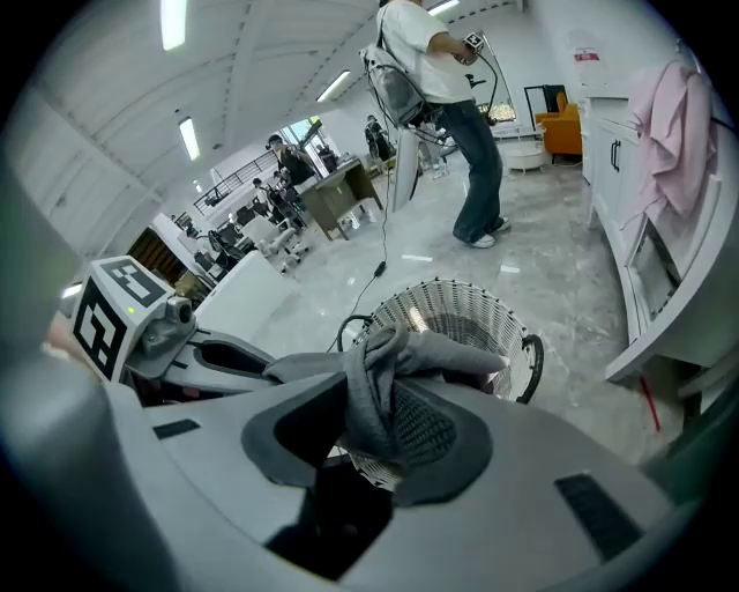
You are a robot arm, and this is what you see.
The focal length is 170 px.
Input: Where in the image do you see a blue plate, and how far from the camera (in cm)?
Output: This image doesn't seem to have a blue plate in it.
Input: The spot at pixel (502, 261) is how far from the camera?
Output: 81.5 cm
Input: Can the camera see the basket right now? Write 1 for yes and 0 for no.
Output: 1
